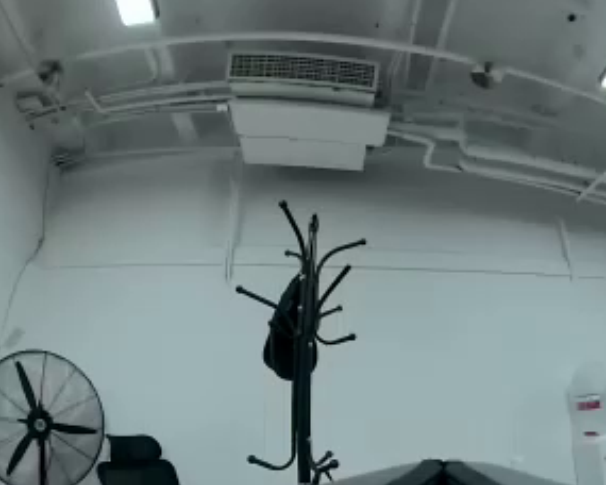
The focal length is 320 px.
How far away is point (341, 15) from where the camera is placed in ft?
6.28

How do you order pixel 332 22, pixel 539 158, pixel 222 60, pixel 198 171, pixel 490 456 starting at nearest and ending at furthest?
pixel 490 456 → pixel 539 158 → pixel 332 22 → pixel 222 60 → pixel 198 171

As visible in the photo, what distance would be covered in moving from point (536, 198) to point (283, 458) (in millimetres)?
2712

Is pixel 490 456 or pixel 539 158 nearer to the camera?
pixel 490 456

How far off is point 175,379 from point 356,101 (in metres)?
1.91

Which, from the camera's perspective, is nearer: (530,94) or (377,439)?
(377,439)

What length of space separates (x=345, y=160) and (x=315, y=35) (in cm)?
82.8

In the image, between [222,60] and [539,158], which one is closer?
[539,158]

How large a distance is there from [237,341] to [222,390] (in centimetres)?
29.4

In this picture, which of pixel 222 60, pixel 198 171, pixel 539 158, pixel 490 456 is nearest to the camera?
pixel 490 456

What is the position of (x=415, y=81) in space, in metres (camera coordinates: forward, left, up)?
(2.095, -0.691, 1.142)

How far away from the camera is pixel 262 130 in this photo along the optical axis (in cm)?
210.4

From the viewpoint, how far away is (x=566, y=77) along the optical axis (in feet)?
5.96

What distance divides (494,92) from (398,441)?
252.0 cm

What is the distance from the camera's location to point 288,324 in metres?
0.86

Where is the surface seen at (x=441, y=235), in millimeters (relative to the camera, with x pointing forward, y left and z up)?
(2139, -951, 78)

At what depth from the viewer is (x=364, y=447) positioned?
5.065 feet

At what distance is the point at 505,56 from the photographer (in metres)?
1.90

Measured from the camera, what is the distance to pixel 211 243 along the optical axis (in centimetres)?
228.5

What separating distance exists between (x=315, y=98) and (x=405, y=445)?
81.59 inches

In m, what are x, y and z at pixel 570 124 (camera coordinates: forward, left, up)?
(2.036, -2.082, 1.132)

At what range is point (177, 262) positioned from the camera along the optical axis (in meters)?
2.25

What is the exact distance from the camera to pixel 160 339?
78.85 inches
